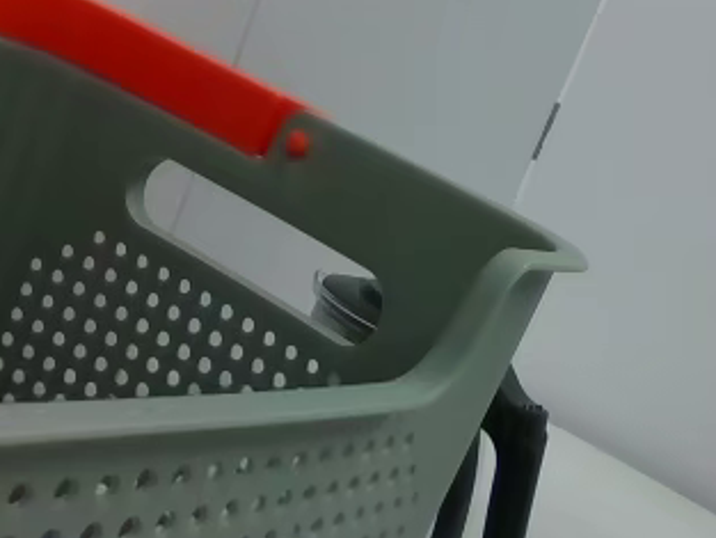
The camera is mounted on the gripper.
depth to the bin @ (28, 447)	22.8 centimetres
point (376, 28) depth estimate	74.0 centimetres
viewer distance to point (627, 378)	96.5 centimetres
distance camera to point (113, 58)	49.6 centimetres
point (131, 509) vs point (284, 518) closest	point (131, 509)
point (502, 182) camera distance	96.2 centimetres
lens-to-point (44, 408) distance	22.9 centimetres
